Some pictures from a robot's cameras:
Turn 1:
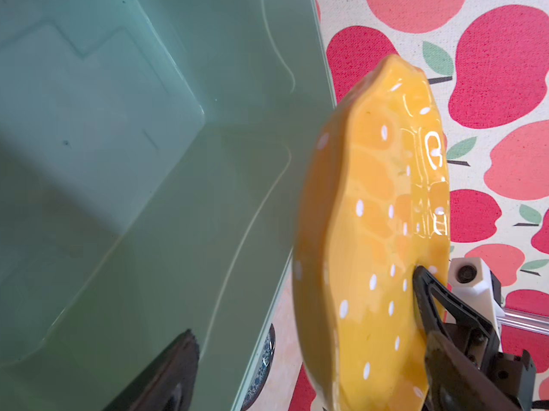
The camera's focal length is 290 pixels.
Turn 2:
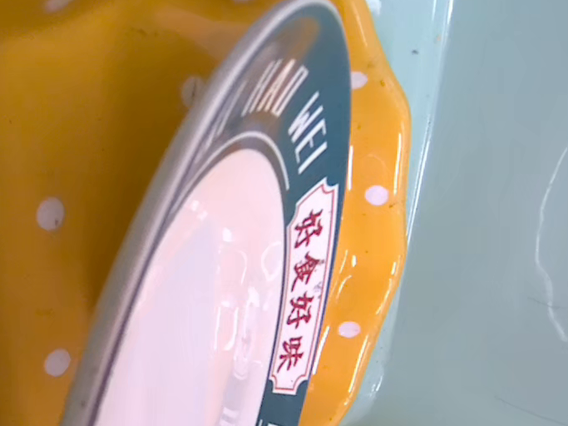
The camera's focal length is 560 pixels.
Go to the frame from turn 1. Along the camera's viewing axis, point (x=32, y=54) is 0.250 meters out.
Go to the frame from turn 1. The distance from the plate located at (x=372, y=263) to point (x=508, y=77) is 0.422 meters.
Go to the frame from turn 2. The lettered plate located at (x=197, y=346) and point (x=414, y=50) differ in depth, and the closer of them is the lettered plate located at (x=197, y=346).
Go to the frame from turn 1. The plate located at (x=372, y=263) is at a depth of 0.158 meters.
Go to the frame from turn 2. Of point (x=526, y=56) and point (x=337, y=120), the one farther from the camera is point (x=526, y=56).
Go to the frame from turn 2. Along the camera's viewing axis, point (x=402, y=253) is 0.225 meters out.
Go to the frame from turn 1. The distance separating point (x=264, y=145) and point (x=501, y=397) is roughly 0.316 meters.
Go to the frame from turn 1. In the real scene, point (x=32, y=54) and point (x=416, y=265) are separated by 0.341 meters, point to point.
